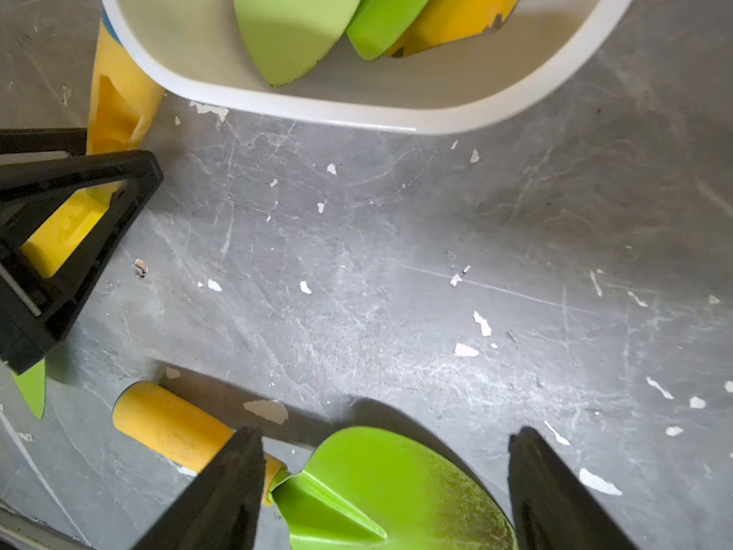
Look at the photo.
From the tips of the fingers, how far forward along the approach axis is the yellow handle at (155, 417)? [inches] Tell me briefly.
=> It's 2.9 inches.
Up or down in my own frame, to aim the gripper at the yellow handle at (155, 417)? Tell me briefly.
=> Shift down.
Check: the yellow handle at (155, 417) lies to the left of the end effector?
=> Yes
